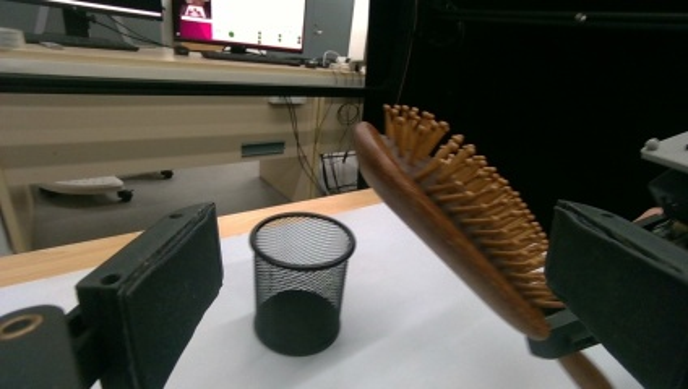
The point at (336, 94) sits 137.1 cm from the camera.
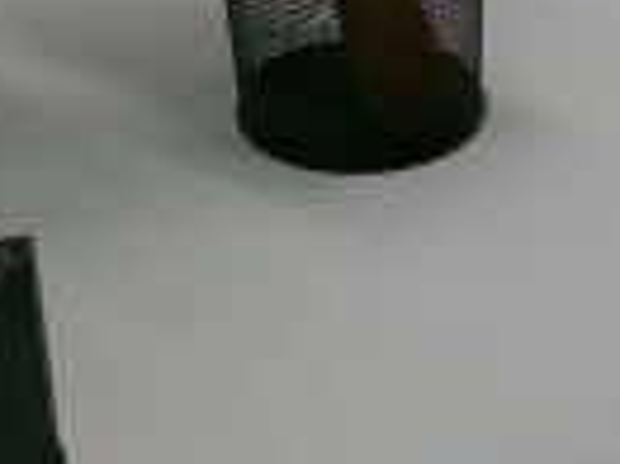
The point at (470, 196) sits 30.1 cm from the camera.
